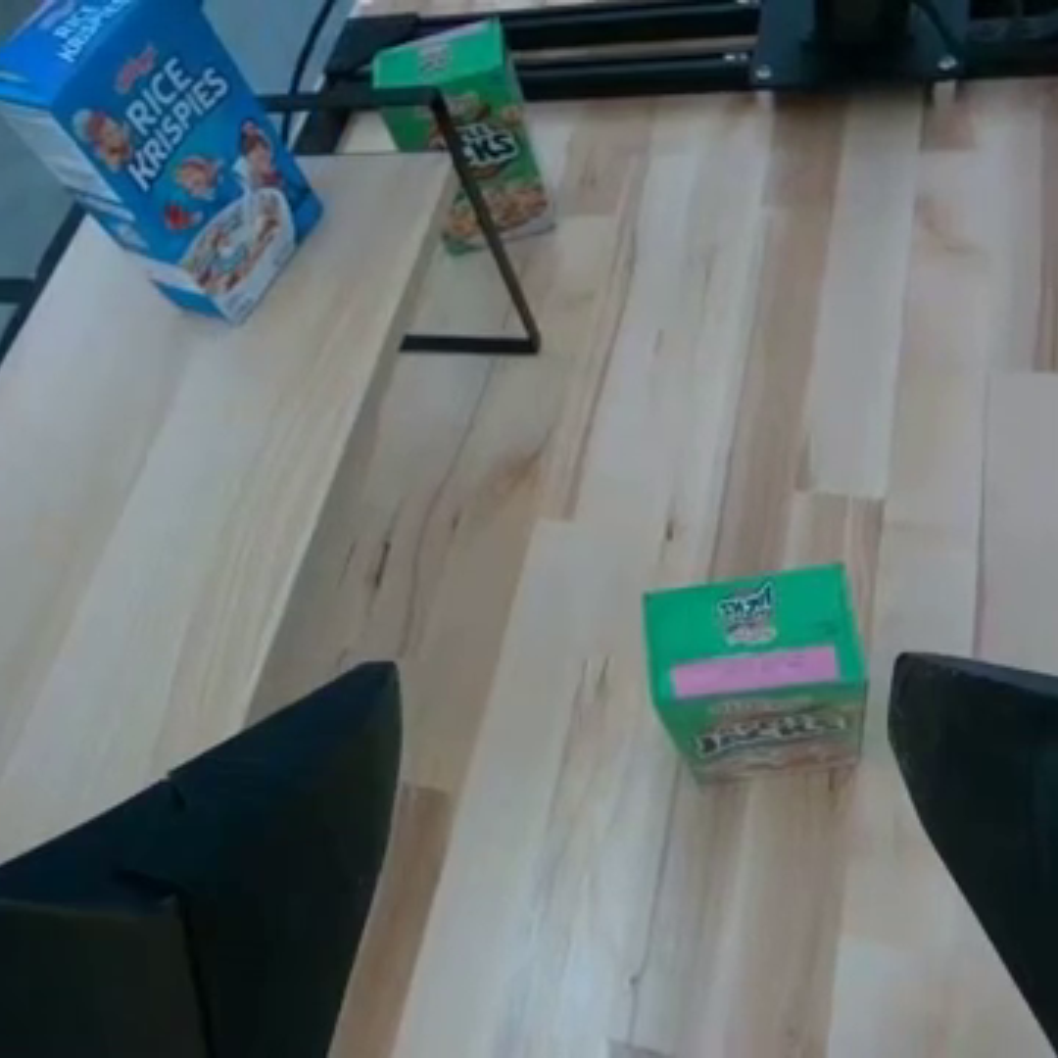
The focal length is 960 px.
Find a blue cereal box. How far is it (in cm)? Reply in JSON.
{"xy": [113, 83], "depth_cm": 33.1}
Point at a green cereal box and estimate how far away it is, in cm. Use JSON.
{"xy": [753, 642], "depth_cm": 32.3}
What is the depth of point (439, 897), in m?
0.43
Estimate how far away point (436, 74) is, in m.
0.51
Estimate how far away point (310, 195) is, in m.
0.43
